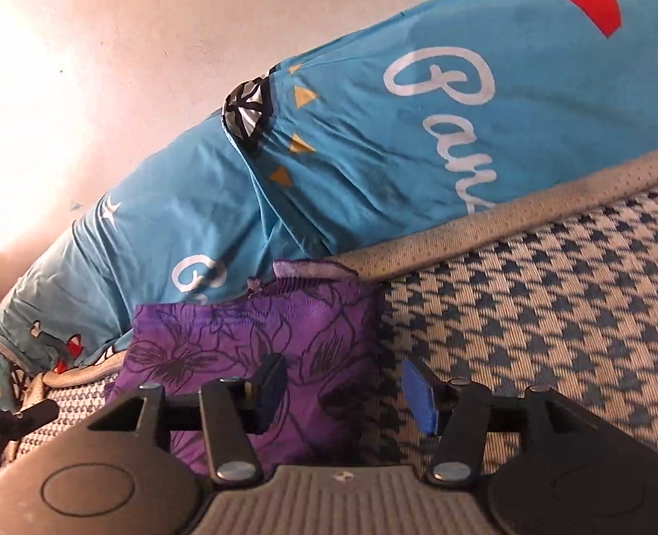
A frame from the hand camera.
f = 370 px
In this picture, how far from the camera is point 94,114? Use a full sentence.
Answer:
Point 94,114 sits 35.9 cm from the camera.
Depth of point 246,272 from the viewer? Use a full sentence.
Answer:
In this image, the depth of point 246,272 is roughly 35.2 cm.
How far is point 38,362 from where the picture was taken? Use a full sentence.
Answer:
The estimated depth of point 38,362 from the camera is 53.9 cm.
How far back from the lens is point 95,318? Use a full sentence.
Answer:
Point 95,318 appears at a camera distance of 44.2 cm.
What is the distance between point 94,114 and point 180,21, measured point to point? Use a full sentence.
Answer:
The real-world distance between point 94,114 and point 180,21 is approximately 16.4 cm.
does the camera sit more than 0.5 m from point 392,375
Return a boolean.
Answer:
false
